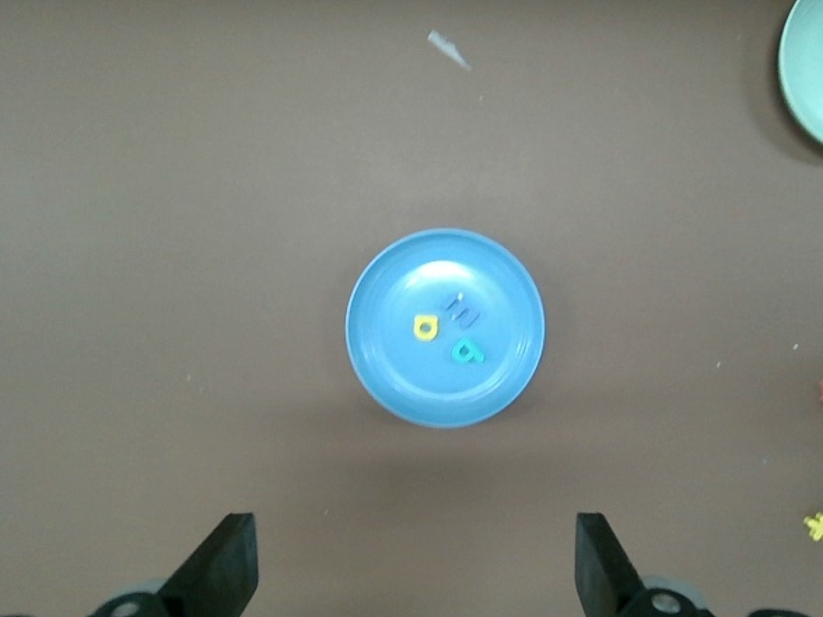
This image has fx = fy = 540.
How far from the camera would you say the blue plate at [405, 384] is? Tell me briefly. Answer: Around 554 mm.
Please say whether the blue plate lies to the right of the robot's hand. Answer: no
